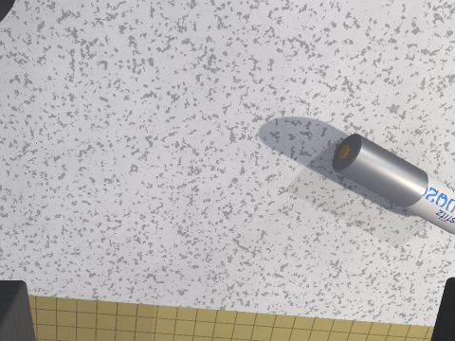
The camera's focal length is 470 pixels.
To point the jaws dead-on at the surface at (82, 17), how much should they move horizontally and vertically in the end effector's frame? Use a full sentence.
Getting the TCP in line with the surface at (82, 17) takes 4.9 cm to the left and 4.6 cm up.

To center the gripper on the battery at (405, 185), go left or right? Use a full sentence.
To line up with the battery at (405, 185), the gripper must shift right.

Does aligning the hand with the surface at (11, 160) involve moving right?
no

